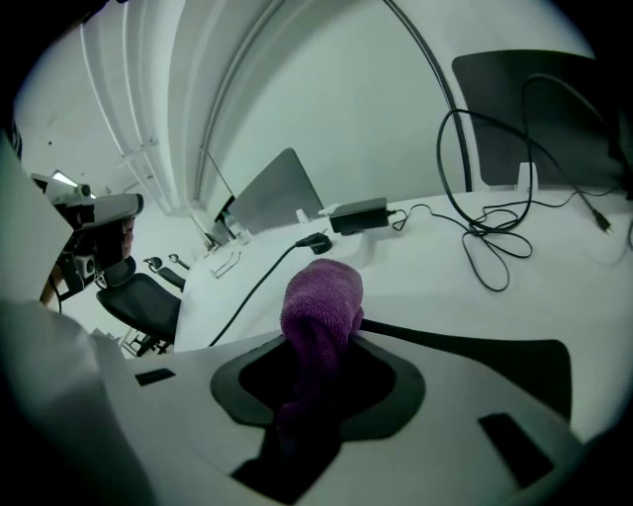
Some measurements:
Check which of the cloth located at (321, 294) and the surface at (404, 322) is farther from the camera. The surface at (404, 322).
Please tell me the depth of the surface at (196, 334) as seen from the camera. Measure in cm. 27.2 cm.
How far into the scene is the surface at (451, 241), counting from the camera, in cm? 16.6 cm.
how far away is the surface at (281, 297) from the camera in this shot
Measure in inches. 9.5 in.
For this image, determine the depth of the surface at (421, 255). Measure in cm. 17.7 cm.
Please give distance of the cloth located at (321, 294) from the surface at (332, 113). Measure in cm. 69.8 cm.
